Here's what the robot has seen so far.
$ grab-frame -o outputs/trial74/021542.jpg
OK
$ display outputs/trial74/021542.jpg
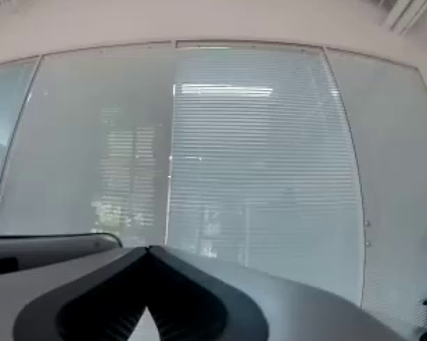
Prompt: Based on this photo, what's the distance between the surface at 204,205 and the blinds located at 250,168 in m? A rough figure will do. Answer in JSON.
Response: {"result_m": 0.31}

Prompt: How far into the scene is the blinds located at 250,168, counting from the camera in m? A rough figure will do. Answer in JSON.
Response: {"result_m": 1.14}

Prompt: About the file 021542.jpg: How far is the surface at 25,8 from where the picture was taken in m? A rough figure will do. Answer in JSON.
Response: {"result_m": 1.17}

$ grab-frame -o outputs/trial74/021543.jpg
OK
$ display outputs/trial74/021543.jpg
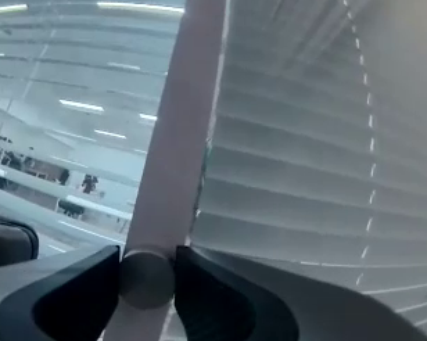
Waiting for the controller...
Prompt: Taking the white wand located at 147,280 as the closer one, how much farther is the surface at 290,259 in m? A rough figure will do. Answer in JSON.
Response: {"result_m": 0.06}

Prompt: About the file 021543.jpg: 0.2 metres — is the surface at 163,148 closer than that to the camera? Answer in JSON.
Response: {"result": true}

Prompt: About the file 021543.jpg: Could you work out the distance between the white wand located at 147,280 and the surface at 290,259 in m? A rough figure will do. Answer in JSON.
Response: {"result_m": 0.11}

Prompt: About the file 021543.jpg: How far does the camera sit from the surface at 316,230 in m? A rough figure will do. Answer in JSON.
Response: {"result_m": 0.17}

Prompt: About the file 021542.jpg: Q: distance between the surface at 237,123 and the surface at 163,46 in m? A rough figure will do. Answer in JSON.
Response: {"result_m": 0.73}

